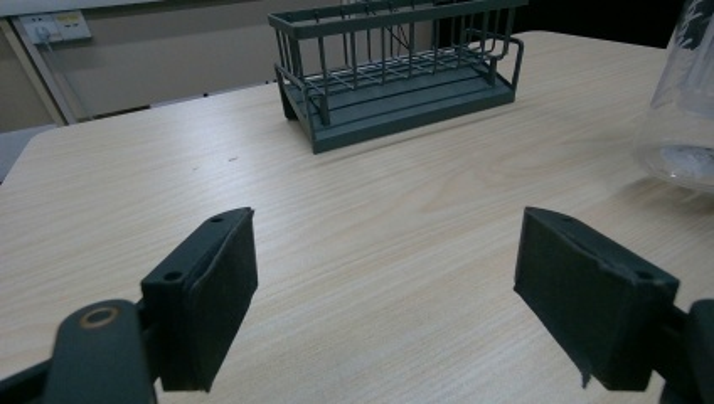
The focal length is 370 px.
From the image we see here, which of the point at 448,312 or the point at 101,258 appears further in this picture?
the point at 101,258

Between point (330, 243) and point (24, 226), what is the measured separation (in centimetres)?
22.8

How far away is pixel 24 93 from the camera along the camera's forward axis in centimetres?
143.0

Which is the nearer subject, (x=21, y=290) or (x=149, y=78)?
(x=21, y=290)

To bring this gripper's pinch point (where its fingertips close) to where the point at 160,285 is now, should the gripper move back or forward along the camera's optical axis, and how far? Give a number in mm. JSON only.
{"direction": "back", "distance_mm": 49}

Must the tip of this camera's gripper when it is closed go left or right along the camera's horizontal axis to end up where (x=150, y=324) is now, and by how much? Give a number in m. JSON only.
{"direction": "left", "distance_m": 0.047}

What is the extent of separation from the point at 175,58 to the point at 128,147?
1476mm

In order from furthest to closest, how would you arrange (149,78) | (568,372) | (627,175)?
(149,78)
(627,175)
(568,372)

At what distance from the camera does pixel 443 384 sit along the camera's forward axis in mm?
150

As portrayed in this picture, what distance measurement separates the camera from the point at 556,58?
53.5cm

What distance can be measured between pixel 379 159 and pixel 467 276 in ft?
0.470

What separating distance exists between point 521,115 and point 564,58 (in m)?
0.247

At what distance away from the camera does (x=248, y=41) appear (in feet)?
5.549

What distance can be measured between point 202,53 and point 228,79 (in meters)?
0.156

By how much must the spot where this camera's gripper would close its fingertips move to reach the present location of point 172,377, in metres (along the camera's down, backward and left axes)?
(0.027, 0.043, 0.045)

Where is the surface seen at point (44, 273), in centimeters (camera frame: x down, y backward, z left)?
(4.3, -22.0, 19.0)

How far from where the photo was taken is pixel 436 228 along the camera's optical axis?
233 millimetres

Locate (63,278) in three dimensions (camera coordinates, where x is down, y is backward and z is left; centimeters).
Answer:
(4.5, -21.5, 17.5)

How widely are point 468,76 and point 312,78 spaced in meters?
0.169

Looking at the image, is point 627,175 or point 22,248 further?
point 627,175

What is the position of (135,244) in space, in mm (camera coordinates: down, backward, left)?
(28, -238, 145)

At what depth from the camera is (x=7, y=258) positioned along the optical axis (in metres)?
0.234

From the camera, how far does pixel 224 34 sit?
1.640m

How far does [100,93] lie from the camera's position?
1.546 m

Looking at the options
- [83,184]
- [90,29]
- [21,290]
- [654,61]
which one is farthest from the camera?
[90,29]

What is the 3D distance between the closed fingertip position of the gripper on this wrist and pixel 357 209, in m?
0.142

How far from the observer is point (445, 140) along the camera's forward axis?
334mm
